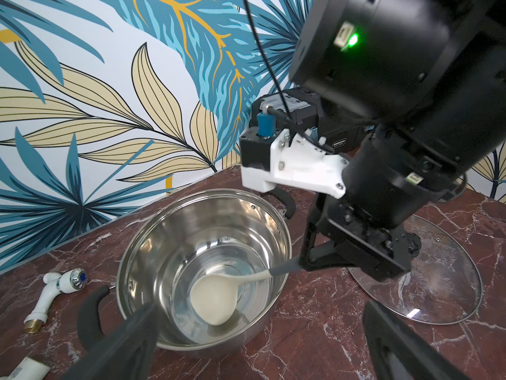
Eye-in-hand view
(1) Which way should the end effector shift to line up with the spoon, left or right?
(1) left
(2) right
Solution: (1) left
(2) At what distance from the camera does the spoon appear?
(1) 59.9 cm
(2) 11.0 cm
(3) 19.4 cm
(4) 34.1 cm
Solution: (4) 34.1 cm
